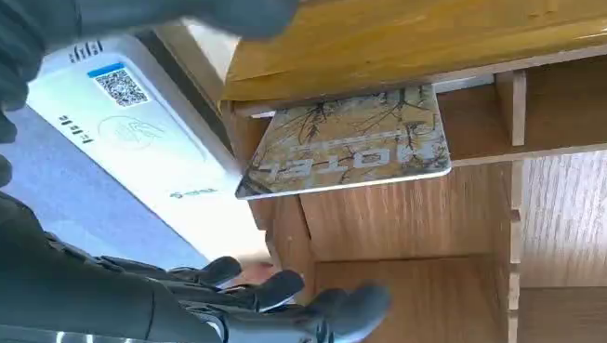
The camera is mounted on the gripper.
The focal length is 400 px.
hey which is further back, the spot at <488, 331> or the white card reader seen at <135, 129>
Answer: the white card reader seen at <135, 129>
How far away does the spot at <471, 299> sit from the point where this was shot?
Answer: around 20.0 centimetres
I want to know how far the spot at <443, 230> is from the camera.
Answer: around 20.9 centimetres
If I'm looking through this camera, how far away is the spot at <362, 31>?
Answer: around 15.1 centimetres
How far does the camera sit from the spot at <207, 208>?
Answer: around 33.4 centimetres
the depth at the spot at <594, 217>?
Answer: around 19.0 centimetres
